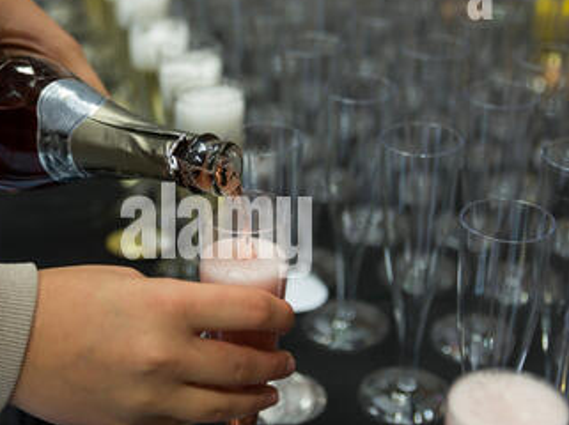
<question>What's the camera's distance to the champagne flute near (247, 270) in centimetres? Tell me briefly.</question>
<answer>Looks like 84.0 centimetres.</answer>
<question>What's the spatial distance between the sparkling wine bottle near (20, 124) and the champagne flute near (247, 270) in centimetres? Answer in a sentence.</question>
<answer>They're about 21.0 centimetres apart.</answer>
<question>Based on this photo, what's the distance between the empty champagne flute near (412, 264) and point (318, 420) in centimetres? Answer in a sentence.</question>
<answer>It comes to 12.4 centimetres.</answer>
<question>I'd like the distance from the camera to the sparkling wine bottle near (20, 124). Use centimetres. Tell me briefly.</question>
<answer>94.4 centimetres, roughly.</answer>
